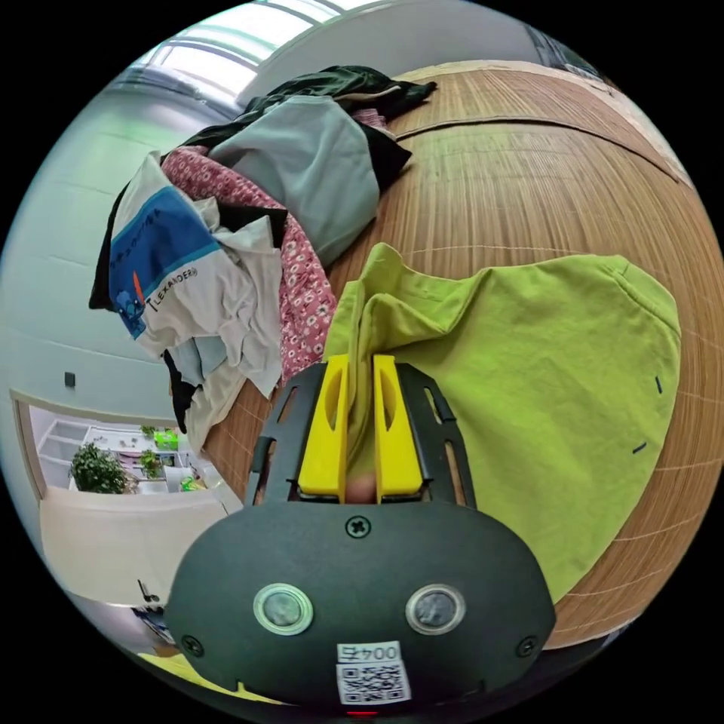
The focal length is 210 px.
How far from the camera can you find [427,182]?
22.5 centimetres

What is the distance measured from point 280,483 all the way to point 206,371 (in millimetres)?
512

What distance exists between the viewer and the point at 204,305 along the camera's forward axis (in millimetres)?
277

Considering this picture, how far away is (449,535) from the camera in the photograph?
0.04 m

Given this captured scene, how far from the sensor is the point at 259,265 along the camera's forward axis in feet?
0.82

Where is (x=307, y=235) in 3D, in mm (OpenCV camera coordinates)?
(-80, -185, 255)

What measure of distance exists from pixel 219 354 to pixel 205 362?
0.201ft

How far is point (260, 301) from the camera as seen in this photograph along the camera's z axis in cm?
27.5

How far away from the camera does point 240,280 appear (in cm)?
25.4

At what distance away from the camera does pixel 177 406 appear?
57.7 cm

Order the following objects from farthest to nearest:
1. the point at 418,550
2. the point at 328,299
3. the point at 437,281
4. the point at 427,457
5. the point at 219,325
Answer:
the point at 219,325, the point at 328,299, the point at 437,281, the point at 427,457, the point at 418,550

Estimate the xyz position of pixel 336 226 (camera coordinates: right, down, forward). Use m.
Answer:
(-0.039, -0.199, 0.258)

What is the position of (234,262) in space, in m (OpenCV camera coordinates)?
(-0.182, -0.146, 0.240)

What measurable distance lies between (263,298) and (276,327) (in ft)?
0.16

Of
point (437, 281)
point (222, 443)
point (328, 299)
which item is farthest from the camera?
point (222, 443)

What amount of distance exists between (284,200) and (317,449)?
0.34m

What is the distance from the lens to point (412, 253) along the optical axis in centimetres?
22.7

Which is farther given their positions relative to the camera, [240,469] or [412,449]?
[240,469]

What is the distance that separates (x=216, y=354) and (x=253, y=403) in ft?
0.51

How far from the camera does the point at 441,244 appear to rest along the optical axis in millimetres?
207

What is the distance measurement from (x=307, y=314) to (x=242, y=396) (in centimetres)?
26.1

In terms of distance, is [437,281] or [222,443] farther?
[222,443]

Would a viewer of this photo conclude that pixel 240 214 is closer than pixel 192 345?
Yes
